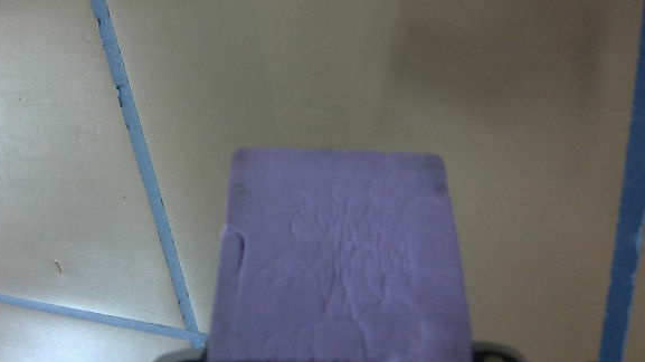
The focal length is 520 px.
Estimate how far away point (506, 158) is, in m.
0.219
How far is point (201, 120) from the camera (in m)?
0.266
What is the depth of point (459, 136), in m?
0.222
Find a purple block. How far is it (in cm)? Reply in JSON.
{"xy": [340, 273], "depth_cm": 12.4}
